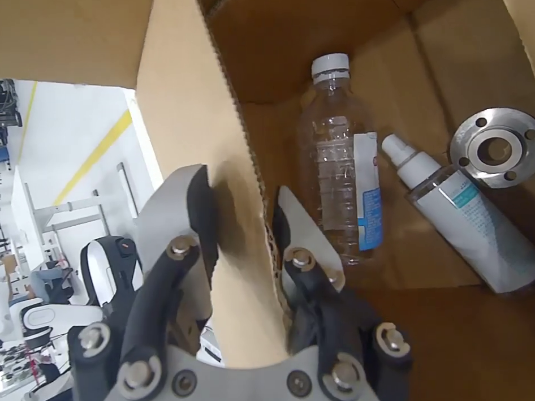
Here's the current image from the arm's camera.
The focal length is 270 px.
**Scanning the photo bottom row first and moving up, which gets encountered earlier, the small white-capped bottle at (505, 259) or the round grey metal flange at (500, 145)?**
The small white-capped bottle.

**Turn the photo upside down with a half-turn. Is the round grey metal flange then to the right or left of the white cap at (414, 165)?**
Left.

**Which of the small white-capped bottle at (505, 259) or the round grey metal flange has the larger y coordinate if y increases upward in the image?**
The round grey metal flange.

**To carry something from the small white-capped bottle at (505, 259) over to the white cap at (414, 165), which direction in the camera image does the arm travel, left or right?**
Left.

